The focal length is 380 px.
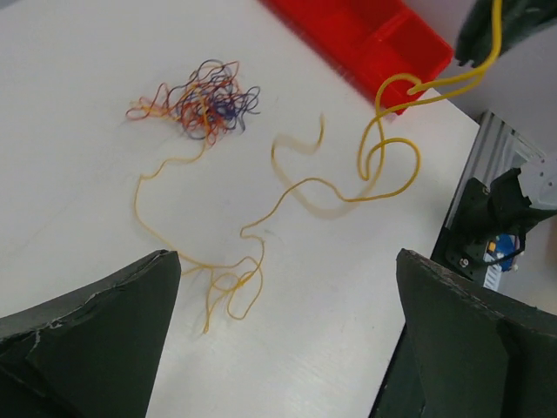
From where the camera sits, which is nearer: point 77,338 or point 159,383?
point 77,338

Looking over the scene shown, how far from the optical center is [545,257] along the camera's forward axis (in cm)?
66.8

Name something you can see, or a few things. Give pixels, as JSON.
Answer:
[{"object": "orange cable", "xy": [240, 282]}]

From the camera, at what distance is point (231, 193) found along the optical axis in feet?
1.677

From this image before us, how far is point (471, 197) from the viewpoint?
2.150 ft

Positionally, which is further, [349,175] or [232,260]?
[349,175]

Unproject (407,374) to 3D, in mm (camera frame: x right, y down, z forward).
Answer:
(173, 221, 494)

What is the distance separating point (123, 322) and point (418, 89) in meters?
0.640

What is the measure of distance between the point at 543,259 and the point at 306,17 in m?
0.607

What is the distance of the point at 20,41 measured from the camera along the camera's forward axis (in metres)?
0.496

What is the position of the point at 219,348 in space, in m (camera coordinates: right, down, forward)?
(-0.067, 0.160, 0.432)

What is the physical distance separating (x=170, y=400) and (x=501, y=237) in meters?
0.569

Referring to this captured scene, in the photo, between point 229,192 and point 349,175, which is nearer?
point 229,192

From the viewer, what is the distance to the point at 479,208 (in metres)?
0.594

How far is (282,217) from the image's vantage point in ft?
1.716

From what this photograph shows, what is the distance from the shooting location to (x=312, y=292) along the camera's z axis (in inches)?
19.52

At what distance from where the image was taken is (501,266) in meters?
0.622

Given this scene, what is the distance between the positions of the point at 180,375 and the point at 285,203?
25.4 cm
